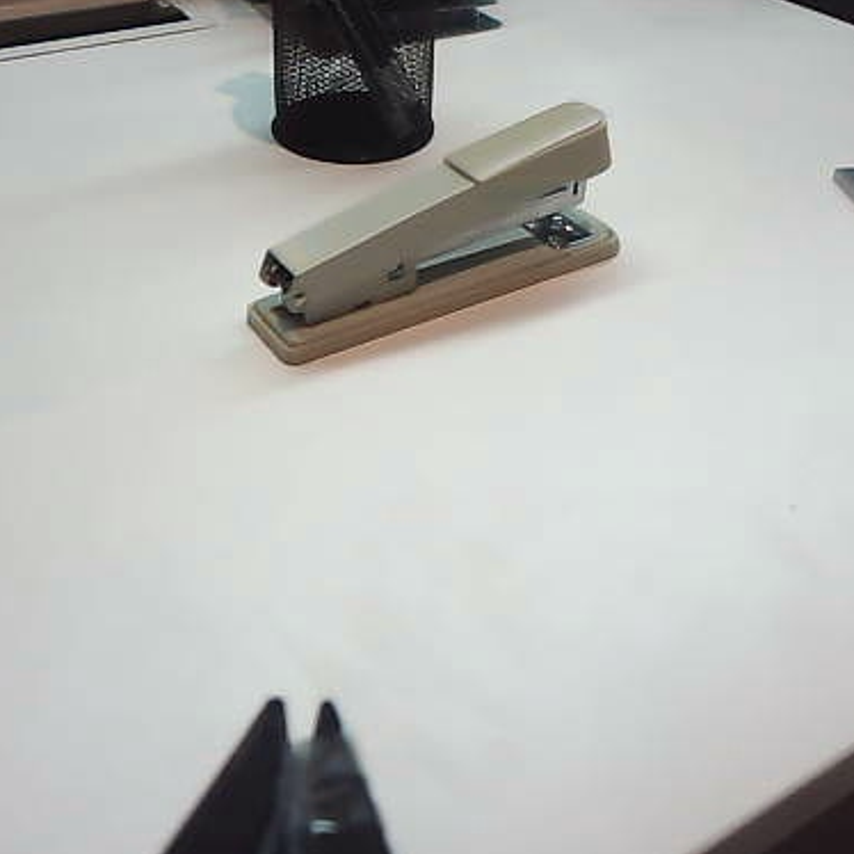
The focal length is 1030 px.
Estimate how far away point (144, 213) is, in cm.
45.6
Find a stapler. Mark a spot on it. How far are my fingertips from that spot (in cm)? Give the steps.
Where the fingertips would meet: at (297, 740), depth ≈ 9.5 cm
Stapler: at (487, 224), depth ≈ 39.4 cm
Forward = object depth − fingertip depth = 39.4 − 9.5 = 29.9 cm
Right of the fingertips ≈ 4.3 cm
Down from the fingertips ≈ -7.6 cm
Straight-line distance = √(forward² + right² + down²) = √(29.9² + 4.3² + (-7.6)²) = 31.1 cm
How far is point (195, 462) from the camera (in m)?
0.326
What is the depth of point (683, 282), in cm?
41.9
